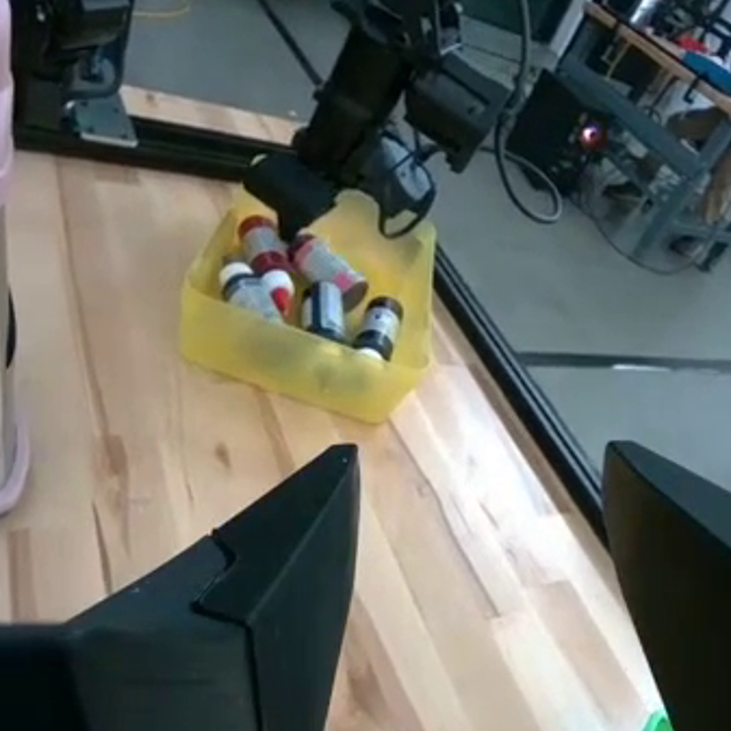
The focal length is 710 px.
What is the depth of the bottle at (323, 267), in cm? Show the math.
Physical span ≈ 7.4 cm
Edges: (294, 244), (362, 297)
Apparent span = √((362 - 294)² + (297 - 244)²) = 86 px
Depth = focal length × physical span / apparent span = 710 × 7.4 / 86 = 61.1 cm
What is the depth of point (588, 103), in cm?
350.0
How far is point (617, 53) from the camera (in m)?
3.694
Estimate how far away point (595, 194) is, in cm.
382.7
